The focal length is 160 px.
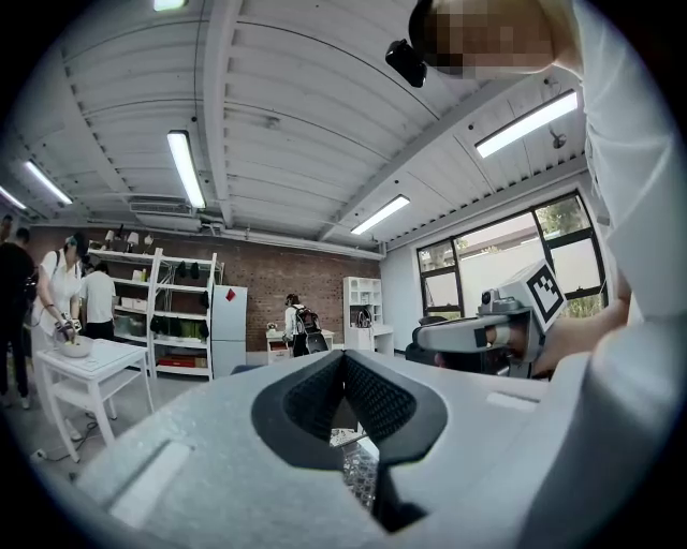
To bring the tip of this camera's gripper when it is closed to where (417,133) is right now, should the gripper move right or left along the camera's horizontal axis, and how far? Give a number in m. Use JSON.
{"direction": "right", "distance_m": 0.793}

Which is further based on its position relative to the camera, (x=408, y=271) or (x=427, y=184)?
(x=408, y=271)

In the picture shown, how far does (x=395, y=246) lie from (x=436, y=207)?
1570 mm

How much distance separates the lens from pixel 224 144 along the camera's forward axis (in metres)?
1.277

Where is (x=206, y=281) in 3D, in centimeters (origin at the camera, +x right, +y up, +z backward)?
(-247.4, -20.3, -245.1)

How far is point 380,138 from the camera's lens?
1422 mm

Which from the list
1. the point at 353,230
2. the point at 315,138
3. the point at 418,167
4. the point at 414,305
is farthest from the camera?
the point at 414,305

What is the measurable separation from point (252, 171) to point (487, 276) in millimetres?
4219

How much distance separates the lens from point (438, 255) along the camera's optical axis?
3.325 m

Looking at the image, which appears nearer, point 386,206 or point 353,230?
point 386,206

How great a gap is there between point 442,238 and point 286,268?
3.492 m

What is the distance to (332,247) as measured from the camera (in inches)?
140.62

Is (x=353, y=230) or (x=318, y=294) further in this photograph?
(x=318, y=294)

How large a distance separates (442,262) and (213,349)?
4605 mm

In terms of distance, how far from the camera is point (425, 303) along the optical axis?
3.473 metres

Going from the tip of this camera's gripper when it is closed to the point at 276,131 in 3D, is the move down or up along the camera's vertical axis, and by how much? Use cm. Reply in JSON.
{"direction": "up", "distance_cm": 148.2}

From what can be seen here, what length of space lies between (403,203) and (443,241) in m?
1.904

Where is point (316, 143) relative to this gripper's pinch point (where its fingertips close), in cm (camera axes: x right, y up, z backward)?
(-28.2, 144.7, -136.5)

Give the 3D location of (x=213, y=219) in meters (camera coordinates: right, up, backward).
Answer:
(-2.305, 0.924, -2.374)

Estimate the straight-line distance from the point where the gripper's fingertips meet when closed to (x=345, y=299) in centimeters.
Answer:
373.0

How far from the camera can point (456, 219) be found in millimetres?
2654

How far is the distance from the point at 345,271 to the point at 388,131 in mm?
3133

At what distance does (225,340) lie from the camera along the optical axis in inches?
80.61

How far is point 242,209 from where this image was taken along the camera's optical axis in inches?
100.36

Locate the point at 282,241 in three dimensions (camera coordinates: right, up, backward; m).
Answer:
(-1.175, 0.580, -3.104)

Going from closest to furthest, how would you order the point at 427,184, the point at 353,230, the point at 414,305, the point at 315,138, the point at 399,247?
the point at 315,138, the point at 427,184, the point at 353,230, the point at 414,305, the point at 399,247

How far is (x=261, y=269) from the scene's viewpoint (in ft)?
10.096
